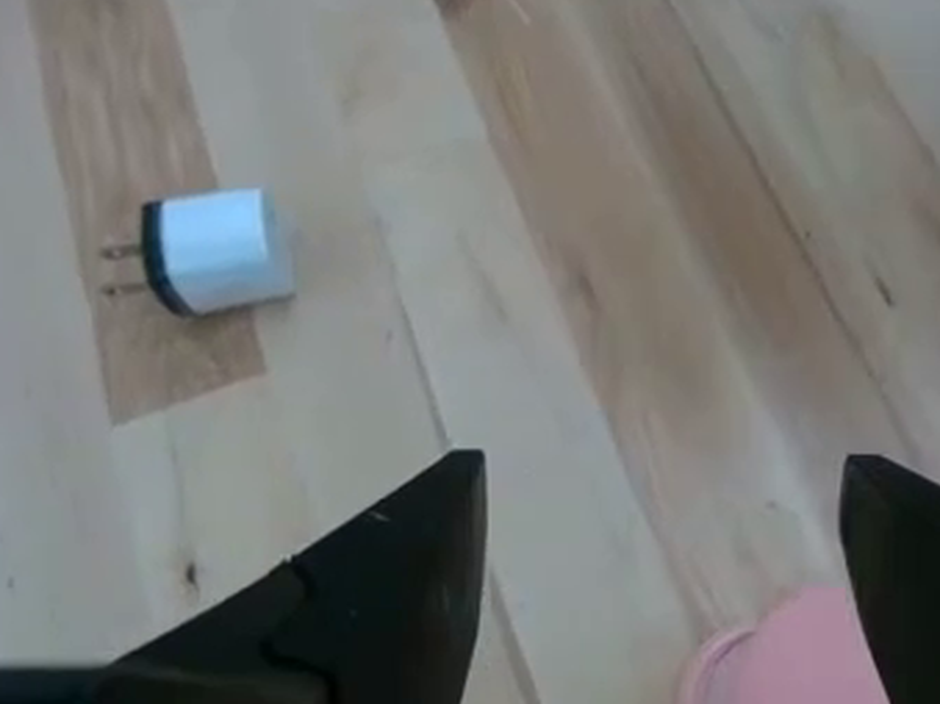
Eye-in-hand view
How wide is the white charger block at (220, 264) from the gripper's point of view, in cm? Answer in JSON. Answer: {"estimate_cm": 4.0}
